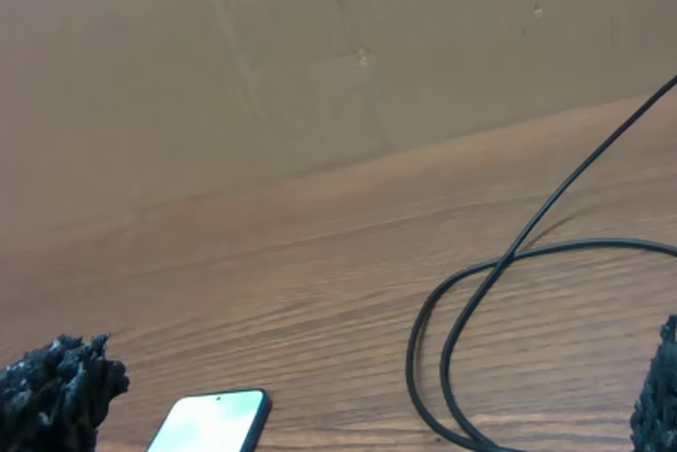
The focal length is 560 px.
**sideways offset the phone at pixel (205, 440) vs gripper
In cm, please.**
10.7 centimetres to the left

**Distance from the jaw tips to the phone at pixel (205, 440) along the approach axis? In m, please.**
Approx. 0.167 metres

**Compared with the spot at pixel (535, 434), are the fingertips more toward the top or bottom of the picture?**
Top

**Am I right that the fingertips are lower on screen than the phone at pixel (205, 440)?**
No

